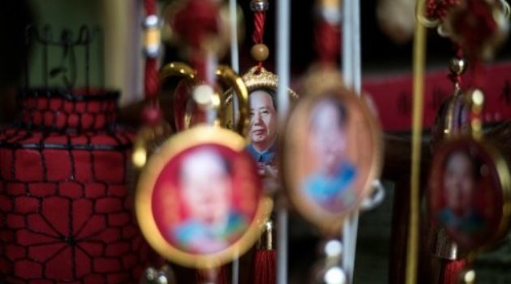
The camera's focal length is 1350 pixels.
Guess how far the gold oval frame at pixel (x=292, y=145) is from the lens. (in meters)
0.447 m

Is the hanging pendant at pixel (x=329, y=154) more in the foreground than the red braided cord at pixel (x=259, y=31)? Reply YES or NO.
YES

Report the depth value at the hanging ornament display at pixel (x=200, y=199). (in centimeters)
45.1 cm

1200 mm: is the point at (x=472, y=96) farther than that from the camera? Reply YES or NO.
NO

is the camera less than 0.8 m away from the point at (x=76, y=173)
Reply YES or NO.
YES

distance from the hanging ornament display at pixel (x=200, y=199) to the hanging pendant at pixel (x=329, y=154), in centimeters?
4.6 cm

